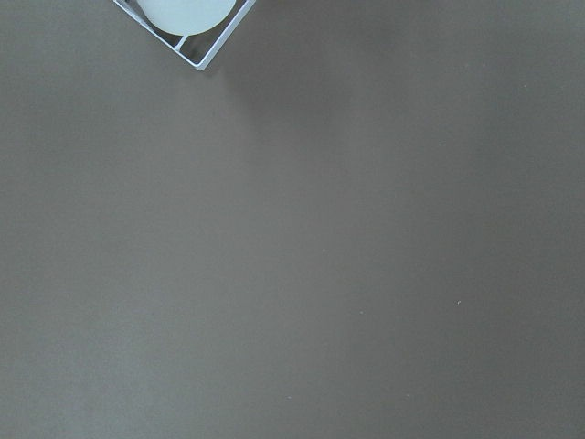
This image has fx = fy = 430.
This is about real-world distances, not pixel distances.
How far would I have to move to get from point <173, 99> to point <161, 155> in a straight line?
approx 5.3 cm
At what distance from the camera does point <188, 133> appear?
It's about 39.1 cm away.
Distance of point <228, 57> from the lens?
Somewhere near 38.5 cm.
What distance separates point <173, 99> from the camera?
Depth: 38.9 cm.
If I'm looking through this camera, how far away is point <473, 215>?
Roughly 38.7 cm.
